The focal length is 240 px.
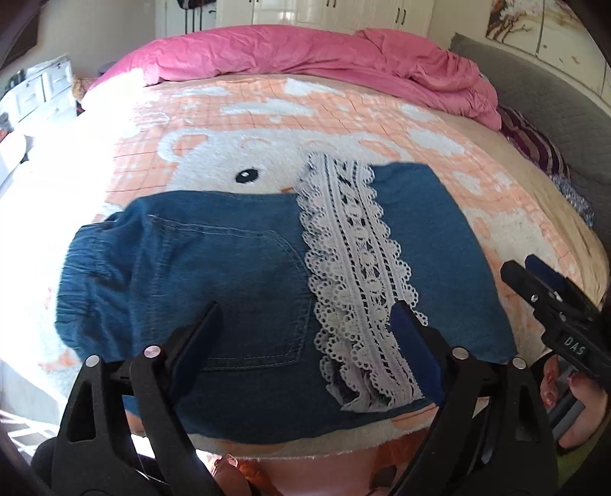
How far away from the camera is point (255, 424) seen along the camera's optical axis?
95 millimetres

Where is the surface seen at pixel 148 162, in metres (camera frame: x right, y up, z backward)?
(-0.208, 0.108, -0.250)

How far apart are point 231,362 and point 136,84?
0.93 meters

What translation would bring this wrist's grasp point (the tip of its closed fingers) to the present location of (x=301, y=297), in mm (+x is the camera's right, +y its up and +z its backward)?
(-2, 0, -16)

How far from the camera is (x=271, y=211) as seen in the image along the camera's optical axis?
189 mm

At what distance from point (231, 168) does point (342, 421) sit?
26.4 cm

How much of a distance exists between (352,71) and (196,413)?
2.934 feet

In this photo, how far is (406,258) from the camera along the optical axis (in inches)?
6.68

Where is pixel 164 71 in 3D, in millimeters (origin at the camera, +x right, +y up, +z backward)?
(-474, 580, -526)

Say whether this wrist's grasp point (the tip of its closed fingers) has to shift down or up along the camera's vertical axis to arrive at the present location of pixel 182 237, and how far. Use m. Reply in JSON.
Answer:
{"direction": "up", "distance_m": 0.039}

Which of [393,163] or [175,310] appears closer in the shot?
[175,310]

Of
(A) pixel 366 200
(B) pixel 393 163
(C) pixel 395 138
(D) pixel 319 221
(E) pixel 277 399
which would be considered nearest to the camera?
(E) pixel 277 399

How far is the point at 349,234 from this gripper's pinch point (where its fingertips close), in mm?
62

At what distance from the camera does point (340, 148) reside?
0.31 metres

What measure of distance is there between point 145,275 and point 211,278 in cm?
4.3

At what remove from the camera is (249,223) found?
17.4 cm

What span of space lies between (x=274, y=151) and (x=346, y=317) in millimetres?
233

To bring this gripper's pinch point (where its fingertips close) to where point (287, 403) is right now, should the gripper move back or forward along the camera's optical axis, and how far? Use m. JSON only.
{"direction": "back", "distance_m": 0.023}

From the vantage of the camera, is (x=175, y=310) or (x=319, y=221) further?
(x=319, y=221)

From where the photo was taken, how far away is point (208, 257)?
0.14 m

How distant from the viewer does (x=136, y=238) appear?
0.12 metres

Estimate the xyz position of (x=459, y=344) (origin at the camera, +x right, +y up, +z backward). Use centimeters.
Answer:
(11.7, -7.7, -13.8)

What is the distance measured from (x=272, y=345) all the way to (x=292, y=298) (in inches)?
1.28

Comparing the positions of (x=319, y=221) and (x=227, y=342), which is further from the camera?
(x=319, y=221)

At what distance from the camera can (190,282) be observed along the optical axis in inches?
5.07

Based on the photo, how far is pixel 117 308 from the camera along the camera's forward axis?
0.336 feet

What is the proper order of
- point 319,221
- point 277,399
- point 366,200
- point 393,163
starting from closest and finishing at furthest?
point 277,399
point 319,221
point 366,200
point 393,163
